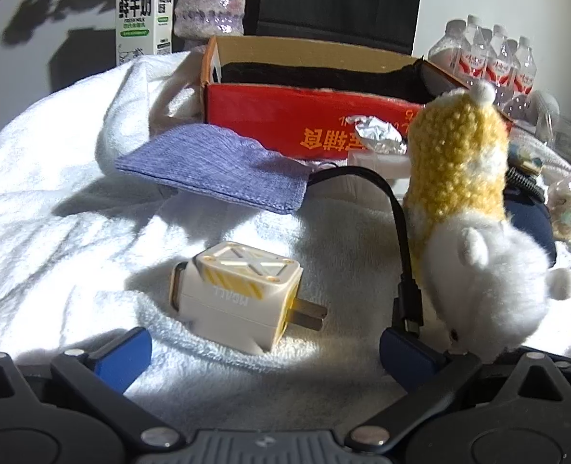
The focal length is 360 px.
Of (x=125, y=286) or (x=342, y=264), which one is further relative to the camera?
(x=342, y=264)

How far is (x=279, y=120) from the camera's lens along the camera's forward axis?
11.54 inches

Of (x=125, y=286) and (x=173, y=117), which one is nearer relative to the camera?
(x=125, y=286)

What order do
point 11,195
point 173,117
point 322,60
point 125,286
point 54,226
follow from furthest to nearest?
1. point 322,60
2. point 173,117
3. point 11,195
4. point 54,226
5. point 125,286

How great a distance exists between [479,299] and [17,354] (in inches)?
7.14

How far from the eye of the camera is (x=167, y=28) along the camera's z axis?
487mm

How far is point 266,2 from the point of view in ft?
1.565

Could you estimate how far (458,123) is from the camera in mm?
148

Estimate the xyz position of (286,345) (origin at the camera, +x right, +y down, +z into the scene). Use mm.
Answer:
(1, 49, 151)

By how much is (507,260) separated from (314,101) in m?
0.214

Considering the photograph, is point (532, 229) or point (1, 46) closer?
point (532, 229)

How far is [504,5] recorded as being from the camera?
506 mm

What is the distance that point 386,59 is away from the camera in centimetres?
47.0

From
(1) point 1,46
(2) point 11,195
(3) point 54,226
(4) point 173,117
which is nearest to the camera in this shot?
(3) point 54,226

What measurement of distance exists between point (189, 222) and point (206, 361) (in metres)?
0.076

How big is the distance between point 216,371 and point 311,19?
1.744 feet

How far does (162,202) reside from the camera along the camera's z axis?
0.197 metres

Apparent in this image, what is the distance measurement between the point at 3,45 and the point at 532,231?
1042 mm

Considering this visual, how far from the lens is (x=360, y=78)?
0.477 meters

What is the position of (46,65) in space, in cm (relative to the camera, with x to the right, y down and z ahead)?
(-54.2, -39.1, 62.9)

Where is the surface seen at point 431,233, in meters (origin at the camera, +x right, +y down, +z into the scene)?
(0.068, 0.000, 0.157)

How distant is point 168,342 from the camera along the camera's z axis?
5.75 inches

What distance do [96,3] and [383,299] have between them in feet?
2.539
